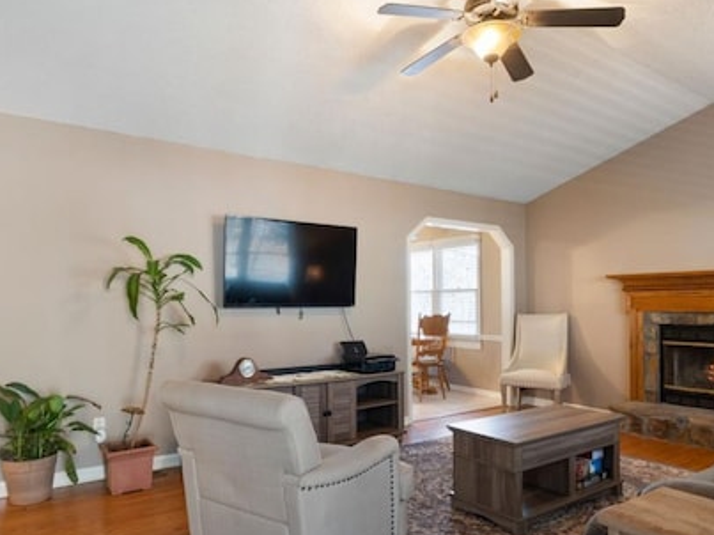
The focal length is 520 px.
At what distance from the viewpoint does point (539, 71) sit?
13.2 feet

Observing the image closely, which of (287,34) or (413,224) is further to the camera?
(413,224)

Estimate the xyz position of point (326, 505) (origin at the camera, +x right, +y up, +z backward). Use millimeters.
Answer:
(-118, -934, -2022)

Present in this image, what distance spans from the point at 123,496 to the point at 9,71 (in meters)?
2.72

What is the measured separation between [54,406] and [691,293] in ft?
17.7

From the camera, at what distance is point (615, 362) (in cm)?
556

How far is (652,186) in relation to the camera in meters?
5.38

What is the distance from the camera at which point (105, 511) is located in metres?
3.08

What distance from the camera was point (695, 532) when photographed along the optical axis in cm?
132

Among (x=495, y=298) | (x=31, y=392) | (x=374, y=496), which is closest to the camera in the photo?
(x=374, y=496)

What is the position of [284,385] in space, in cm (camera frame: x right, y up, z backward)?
(-56, -91, -403)

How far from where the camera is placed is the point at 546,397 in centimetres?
604

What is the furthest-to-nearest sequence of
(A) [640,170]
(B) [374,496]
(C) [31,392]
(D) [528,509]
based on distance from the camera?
(A) [640,170] → (C) [31,392] → (D) [528,509] → (B) [374,496]

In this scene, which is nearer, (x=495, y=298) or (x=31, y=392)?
(x=31, y=392)

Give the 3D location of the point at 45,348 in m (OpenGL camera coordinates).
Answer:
(-2.10, -0.55, -3.50)

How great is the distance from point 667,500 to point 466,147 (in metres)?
3.92

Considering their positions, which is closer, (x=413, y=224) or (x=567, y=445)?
(x=567, y=445)

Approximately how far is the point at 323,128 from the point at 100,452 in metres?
2.95

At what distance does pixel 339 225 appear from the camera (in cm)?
486

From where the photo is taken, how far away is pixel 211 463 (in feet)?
7.23

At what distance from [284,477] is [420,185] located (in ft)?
13.2

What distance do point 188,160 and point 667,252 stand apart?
457 centimetres

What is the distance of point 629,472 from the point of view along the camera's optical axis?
3.79 m
